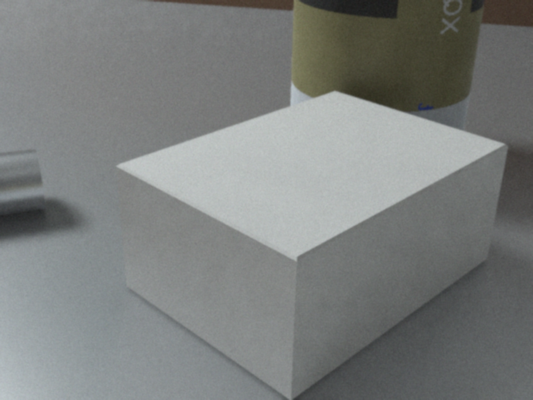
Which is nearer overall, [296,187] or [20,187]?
[296,187]

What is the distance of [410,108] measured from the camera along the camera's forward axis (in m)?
0.316

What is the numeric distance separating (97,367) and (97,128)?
20.4 cm

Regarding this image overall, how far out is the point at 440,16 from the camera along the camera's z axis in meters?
0.300

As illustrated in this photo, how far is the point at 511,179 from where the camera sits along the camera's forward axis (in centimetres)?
35.0

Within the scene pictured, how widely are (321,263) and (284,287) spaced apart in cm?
1.2

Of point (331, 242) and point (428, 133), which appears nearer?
point (331, 242)

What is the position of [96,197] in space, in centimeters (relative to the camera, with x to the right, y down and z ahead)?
(-7.8, -0.1, 32.6)

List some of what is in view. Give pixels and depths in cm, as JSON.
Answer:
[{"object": "box", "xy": [307, 230], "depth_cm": 20.1}]

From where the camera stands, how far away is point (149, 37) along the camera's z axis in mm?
578

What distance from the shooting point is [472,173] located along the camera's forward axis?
0.809 ft

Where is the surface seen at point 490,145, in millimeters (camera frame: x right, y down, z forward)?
(81, -20, 259)

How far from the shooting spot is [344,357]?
225 mm

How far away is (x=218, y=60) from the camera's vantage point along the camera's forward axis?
523 millimetres

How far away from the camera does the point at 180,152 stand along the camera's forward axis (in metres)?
0.248

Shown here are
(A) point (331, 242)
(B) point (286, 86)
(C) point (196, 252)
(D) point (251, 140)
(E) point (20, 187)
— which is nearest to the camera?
(A) point (331, 242)

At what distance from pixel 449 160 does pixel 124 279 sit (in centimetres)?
12.6

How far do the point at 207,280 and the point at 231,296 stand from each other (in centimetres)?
1.1
